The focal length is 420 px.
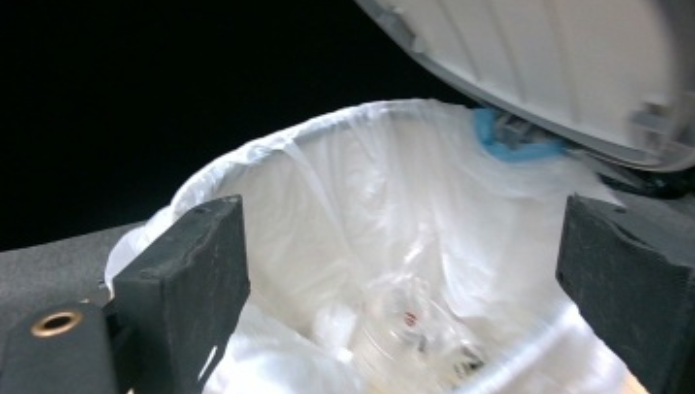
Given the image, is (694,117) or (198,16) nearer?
(694,117)

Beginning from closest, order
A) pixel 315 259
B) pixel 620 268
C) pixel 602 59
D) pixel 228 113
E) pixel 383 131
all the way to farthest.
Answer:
1. pixel 620 268
2. pixel 602 59
3. pixel 383 131
4. pixel 315 259
5. pixel 228 113

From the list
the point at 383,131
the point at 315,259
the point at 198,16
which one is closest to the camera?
the point at 383,131

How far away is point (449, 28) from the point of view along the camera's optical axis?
220mm

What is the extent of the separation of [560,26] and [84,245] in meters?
1.576

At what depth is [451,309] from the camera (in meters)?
0.332

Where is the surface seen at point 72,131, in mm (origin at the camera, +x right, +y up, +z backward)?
(-715, 172, -1116)

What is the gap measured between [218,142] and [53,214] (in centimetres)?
53.0

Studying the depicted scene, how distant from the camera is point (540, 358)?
0.476ft

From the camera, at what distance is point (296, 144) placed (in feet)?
0.870

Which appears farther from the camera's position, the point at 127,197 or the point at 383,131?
the point at 127,197

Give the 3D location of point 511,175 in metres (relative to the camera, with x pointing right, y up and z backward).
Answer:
(0.094, 0.012, -0.238)

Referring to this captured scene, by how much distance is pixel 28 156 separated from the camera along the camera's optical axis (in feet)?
3.700

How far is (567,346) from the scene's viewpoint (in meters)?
0.152

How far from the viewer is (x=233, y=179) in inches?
9.57

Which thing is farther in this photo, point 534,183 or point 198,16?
point 198,16

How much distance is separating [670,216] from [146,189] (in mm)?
1782

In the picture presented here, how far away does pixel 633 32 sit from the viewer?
0.126 meters

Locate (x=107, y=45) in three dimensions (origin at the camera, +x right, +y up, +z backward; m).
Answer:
(-0.557, 0.353, -0.990)

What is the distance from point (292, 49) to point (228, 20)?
0.176 metres

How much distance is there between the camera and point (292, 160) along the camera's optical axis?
0.268m

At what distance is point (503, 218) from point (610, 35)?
13.8cm

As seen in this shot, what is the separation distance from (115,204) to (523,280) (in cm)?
132.9
